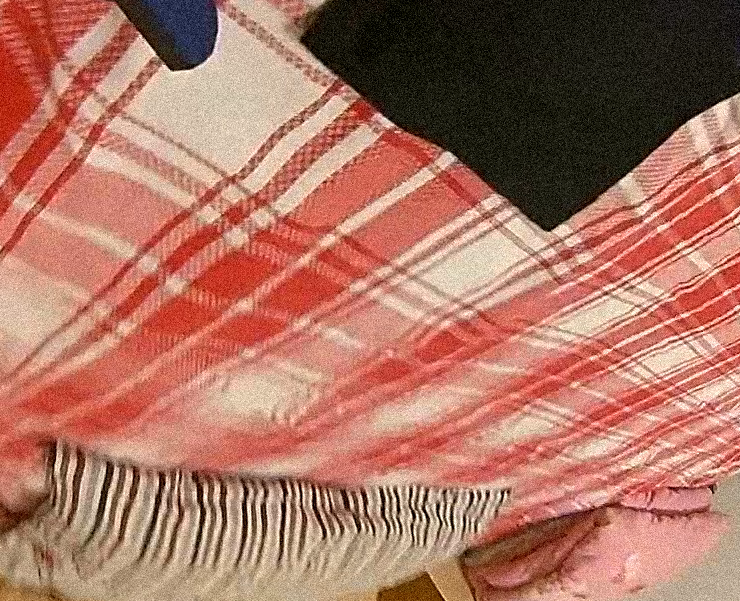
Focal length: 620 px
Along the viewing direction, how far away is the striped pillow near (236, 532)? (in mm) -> 579 mm.
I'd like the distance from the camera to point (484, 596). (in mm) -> 1201 mm.
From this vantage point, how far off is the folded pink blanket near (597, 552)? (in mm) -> 1028 mm.
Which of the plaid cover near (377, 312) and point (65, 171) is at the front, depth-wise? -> Point (65, 171).
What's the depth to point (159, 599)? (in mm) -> 602 mm.
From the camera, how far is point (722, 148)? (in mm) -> 257 mm.
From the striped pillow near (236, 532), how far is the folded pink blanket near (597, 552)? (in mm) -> 748 mm.
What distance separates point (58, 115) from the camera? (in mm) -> 175 mm.
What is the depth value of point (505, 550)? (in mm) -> 1173 mm.
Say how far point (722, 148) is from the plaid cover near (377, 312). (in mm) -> 198 mm.
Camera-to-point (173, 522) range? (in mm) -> 537 mm.
